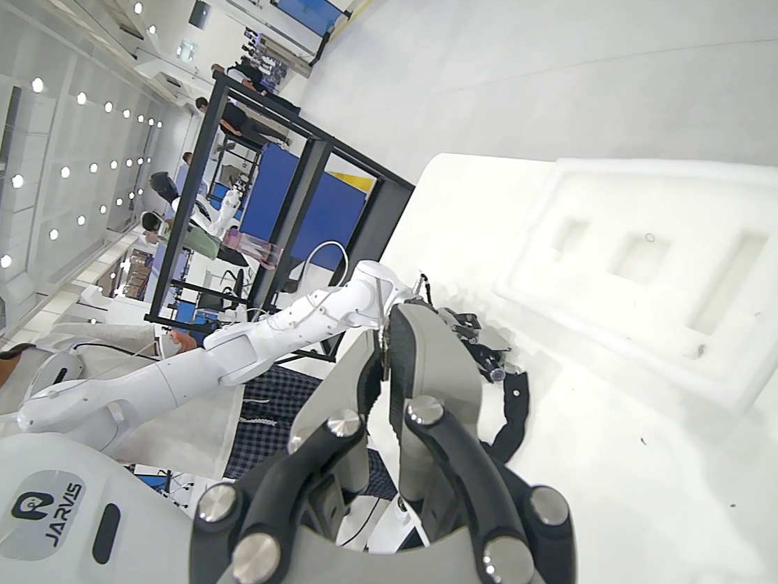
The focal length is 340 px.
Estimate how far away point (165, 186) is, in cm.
234.5
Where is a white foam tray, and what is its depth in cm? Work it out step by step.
Location: (695, 269)
Edges: (624, 354), (719, 163)
Apparent size = √((719 - 624)² + (354 - 163)²) = 213 px
Real size ≈ 20.3 cm
Distance from the camera = focal length × real size / apparent size = 340 × 20.3 / 213 = 32.4 cm
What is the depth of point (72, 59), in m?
3.811
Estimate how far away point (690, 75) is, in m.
0.896
